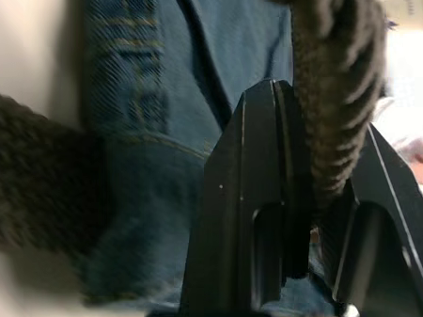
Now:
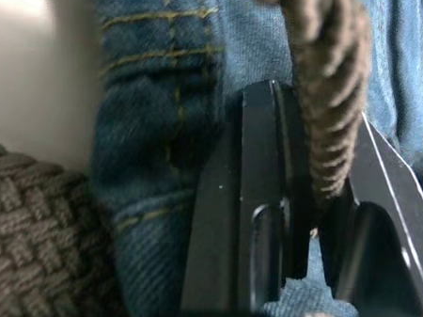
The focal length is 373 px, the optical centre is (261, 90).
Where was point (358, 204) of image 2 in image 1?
on the gripper
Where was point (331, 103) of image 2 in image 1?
moved
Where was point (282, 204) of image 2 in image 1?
on the gripper
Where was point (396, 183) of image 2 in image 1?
on the gripper
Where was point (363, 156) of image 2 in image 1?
on the gripper
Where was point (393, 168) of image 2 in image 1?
on the gripper
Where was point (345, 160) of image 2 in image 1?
on the gripper
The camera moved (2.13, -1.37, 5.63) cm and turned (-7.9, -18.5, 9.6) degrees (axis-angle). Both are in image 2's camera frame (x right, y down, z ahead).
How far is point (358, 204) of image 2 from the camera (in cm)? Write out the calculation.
Match in image 1: it moves with the camera, so can't triangulate
Depth ≈ 5.7 cm
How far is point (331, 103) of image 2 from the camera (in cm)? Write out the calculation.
Match in image 1: it moved, so can't triangulate
Depth ≈ 5.1 cm
